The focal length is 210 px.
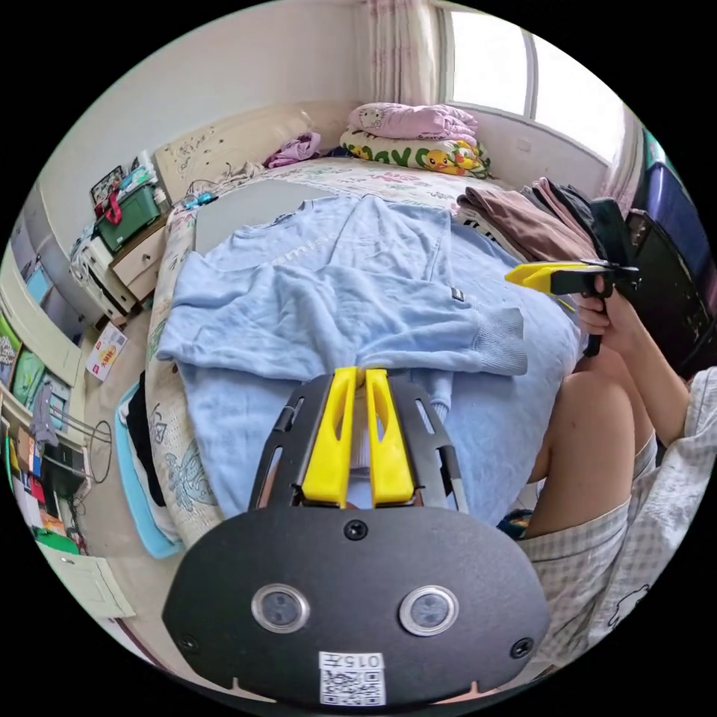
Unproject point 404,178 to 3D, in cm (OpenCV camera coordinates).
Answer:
(17.6, -78.6, 66.3)

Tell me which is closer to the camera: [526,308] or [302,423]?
[302,423]

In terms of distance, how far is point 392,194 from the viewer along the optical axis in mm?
526

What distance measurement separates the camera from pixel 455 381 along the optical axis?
0.640 ft

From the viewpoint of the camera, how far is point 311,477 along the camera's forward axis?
0.064m

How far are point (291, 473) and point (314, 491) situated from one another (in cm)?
1.1

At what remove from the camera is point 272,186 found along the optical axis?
716mm

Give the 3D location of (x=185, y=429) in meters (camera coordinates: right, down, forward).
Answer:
(-0.211, 0.076, 0.188)

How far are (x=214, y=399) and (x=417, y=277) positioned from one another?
28.9 cm

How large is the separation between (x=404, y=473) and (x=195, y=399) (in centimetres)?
24.2

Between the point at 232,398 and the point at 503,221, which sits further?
the point at 503,221

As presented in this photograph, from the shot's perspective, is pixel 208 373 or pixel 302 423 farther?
pixel 208 373

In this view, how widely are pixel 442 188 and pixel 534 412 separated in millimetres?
844

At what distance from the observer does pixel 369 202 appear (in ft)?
1.400

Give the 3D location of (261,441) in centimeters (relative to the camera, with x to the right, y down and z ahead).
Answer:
(-9.4, 7.0, 17.3)

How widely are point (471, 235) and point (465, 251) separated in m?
0.086

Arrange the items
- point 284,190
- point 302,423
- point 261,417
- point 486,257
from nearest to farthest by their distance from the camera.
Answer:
point 302,423
point 261,417
point 486,257
point 284,190

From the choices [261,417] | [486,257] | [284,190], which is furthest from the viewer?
[284,190]

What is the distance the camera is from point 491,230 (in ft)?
1.162

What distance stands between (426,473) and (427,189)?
0.869m

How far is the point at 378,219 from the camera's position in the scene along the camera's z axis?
0.383 meters

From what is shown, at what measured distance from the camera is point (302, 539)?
0.042 meters

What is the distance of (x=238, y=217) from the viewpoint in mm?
509
